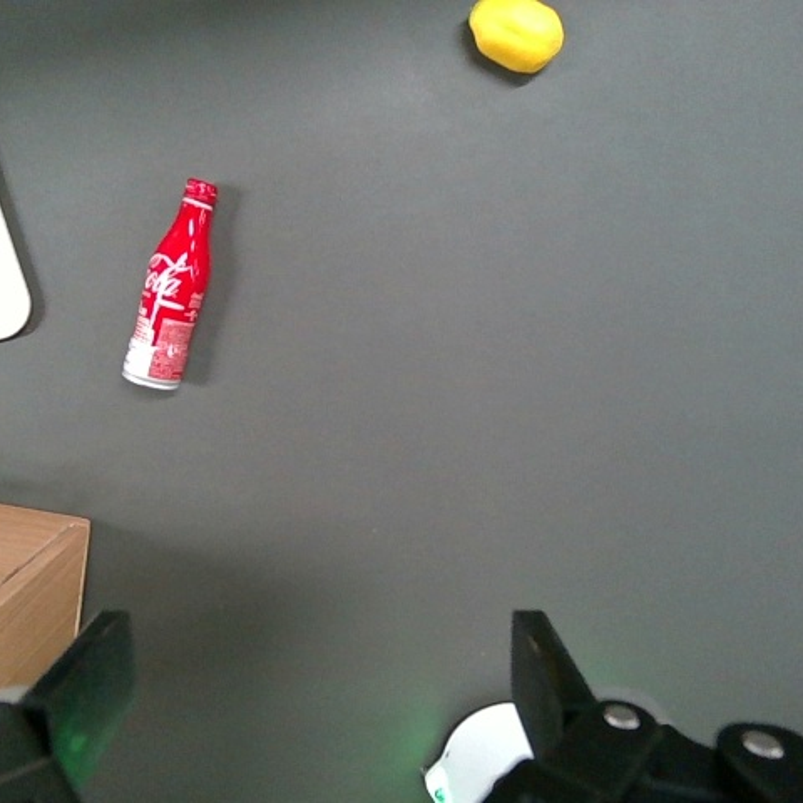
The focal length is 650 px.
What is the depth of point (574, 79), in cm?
58.4
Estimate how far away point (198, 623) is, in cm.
66.4
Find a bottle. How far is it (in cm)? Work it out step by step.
Position in the image: (178, 268)
Opposite edges: (149, 387), (201, 181)
Size in pixels = sqrt((201 - 149)**2 + (387 - 181)**2) = 212 px
Real size ~ 18.8 cm
Depth = focal length * real size / size in pixels = 650 * 18.8 / 212 = 57.6 cm
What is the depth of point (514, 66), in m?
0.56
